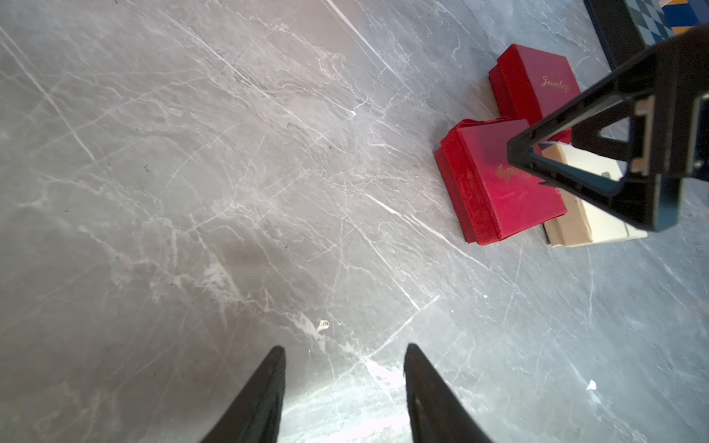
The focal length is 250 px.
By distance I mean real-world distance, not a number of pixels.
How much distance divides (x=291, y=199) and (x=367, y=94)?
0.373 feet

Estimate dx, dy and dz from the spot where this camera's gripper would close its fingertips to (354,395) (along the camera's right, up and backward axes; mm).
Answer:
(5, -52, -56)

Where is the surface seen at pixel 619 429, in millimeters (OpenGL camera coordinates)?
(236, -172, -215)

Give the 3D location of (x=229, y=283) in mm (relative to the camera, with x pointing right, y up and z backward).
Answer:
(-68, -36, -144)

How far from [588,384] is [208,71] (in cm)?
38.6

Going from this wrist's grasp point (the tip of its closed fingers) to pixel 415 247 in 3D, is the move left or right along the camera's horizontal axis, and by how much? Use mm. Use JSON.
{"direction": "right", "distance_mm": 53}

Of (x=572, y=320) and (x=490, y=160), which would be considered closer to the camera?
(x=490, y=160)

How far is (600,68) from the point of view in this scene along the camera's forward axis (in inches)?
15.31

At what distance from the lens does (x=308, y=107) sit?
19.2cm

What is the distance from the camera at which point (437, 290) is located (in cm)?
18.9

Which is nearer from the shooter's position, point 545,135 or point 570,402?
point 545,135

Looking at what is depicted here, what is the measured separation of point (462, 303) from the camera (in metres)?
0.194

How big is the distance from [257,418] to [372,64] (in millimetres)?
246

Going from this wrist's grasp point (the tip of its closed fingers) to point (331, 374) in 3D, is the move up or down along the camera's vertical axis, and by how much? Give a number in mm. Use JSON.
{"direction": "down", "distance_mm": 39}

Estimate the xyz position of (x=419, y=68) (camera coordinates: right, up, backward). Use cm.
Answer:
(7.2, 13.8, -24.6)

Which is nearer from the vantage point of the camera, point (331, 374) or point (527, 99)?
point (331, 374)

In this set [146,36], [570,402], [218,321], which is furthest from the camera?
[570,402]

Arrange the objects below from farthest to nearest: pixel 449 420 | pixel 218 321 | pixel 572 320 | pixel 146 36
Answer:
pixel 572 320 > pixel 146 36 > pixel 218 321 > pixel 449 420

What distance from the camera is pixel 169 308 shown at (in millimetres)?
132

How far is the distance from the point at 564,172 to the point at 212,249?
201 millimetres

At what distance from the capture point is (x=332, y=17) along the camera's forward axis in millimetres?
225

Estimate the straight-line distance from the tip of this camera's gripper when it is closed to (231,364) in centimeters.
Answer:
7.8

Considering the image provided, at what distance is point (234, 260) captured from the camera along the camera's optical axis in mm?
148

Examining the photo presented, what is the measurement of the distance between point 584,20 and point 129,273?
2.219 ft

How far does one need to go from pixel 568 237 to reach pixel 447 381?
0.168 m

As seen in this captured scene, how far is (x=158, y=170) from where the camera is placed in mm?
147

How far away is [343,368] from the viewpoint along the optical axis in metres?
0.153
